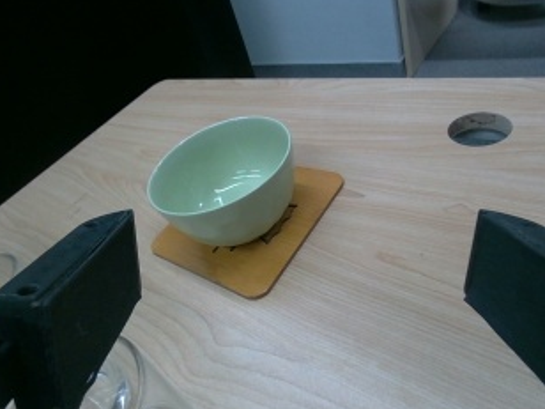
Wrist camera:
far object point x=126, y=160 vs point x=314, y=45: Point x=314, y=45
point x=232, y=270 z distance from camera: 30.4 centimeters
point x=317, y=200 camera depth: 32.9 centimeters
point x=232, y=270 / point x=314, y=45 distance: 158.9 centimeters
